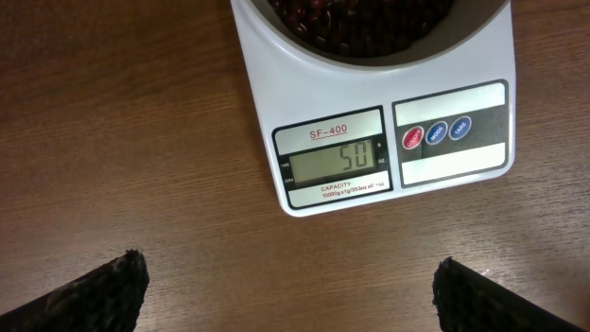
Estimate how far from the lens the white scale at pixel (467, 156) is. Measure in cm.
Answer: 19.1
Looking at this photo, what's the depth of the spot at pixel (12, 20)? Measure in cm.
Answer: 20.1
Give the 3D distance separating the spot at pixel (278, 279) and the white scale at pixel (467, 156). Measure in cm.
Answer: 15.6
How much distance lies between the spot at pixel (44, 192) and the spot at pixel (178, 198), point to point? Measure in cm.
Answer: 9.9
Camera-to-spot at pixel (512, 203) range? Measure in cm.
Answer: 21.3
